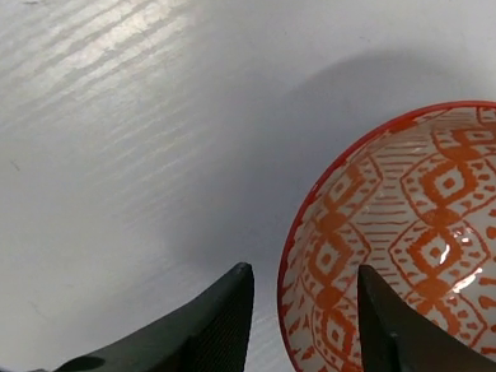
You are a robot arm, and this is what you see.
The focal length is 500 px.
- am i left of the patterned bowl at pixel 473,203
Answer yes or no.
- Yes
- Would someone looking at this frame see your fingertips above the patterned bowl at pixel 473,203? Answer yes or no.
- No
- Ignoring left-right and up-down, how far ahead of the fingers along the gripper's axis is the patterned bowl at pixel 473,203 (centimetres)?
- 4.6 cm
